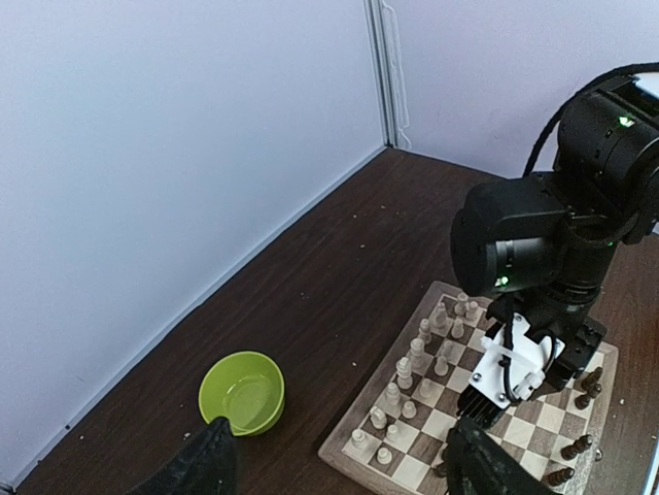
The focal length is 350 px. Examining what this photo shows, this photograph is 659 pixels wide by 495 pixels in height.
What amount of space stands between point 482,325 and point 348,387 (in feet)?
0.625

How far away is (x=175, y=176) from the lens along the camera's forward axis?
492mm

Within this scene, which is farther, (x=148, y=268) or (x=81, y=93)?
(x=148, y=268)

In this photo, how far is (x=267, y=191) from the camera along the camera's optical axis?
648 mm

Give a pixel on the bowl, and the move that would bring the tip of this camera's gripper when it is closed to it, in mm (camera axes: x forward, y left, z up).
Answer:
(242, 392), offset (332, 129, -125)

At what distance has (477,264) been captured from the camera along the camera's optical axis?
0.197 metres

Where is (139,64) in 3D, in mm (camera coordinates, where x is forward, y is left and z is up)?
(379, 279, 269)

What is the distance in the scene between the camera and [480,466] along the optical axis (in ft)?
0.221

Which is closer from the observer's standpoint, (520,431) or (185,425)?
(520,431)

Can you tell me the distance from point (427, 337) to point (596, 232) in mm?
264

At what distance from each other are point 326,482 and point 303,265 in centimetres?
35.5

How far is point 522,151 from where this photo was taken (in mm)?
673

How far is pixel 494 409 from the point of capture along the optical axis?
0.219 metres

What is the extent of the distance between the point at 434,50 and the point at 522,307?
2.093ft

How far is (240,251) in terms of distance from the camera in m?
0.646

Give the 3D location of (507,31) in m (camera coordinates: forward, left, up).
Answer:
(0.521, -0.325, 0.437)

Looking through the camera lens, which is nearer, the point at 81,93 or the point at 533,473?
the point at 533,473

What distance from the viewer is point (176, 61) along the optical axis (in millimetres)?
418
